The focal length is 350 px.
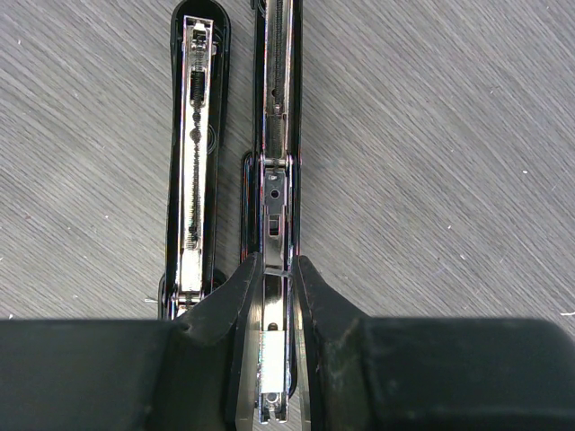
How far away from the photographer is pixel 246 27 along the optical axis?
0.611 feet

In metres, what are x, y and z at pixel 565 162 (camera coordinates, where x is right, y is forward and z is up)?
(0.176, 0.217, 0.035)

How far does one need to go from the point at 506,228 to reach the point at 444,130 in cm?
7.4

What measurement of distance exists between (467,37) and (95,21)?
202mm

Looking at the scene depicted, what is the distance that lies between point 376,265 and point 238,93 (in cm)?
12.7

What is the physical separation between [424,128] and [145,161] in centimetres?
15.9

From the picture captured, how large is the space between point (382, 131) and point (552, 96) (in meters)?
0.11

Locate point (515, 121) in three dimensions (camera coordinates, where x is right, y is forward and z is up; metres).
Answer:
(0.140, 0.210, 0.059)

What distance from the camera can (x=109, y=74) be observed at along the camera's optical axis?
0.598 feet

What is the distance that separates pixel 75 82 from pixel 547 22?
0.870ft

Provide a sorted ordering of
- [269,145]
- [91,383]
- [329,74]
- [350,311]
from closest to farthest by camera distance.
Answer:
[91,383] → [350,311] → [269,145] → [329,74]

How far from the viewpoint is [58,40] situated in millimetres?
178

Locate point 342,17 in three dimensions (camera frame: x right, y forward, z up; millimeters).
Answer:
(33, 191, 110)

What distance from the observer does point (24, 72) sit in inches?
7.01

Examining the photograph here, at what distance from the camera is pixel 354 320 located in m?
0.08

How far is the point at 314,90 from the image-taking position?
0.638 feet

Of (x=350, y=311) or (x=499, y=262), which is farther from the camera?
(x=499, y=262)

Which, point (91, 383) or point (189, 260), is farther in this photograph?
point (189, 260)

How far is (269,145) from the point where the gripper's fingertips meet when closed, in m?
0.06

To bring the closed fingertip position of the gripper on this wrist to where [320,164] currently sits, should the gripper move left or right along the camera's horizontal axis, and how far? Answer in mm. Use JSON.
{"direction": "right", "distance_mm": 24}

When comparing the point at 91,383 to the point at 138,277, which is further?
the point at 138,277

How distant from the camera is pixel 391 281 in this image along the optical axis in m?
0.22

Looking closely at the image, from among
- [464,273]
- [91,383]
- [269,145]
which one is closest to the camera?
[91,383]

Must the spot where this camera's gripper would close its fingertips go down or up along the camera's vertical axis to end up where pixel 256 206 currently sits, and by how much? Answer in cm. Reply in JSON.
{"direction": "up", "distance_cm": 2.4}

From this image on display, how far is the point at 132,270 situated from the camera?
19.8 cm

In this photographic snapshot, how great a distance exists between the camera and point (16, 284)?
0.19m

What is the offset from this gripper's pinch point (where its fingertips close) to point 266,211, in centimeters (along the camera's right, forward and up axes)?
(-0.6, 2.1, 2.2)
